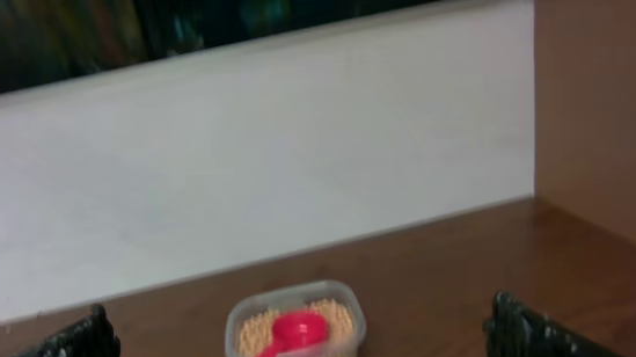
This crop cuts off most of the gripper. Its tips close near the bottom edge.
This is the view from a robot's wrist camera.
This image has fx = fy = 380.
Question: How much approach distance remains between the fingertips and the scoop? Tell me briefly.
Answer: Around 266 mm forward.

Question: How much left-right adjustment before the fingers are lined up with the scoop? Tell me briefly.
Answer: For the scoop: 7 mm right.

